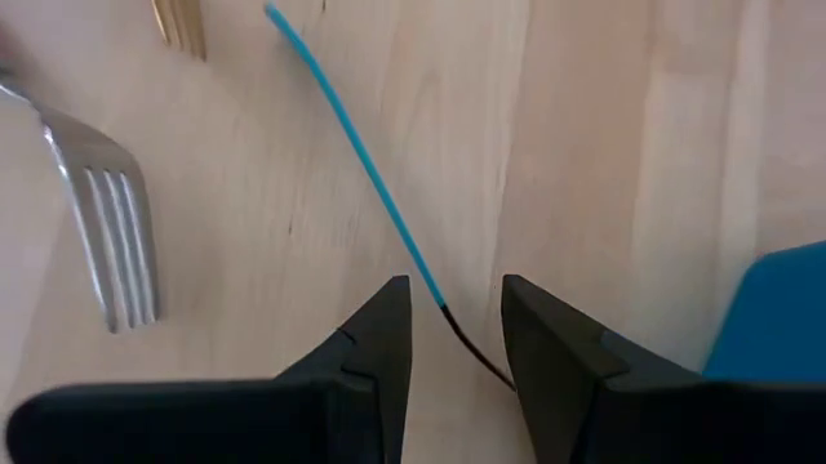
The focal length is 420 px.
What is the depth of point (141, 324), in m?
0.128
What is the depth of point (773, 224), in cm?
15.3
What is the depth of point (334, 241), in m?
0.140
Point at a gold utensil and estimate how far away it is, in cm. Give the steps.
Location: (176, 36)
Endpoints: (161, 32), (203, 27)
Size in pixels = √((203 - 161)² + (32 - 27)²) = 42 px
Physical size ≈ 1.4 cm
Distance from the camera = focal length × physical size / size in pixels = 420 × 1.4 / 42 = 14.0 cm
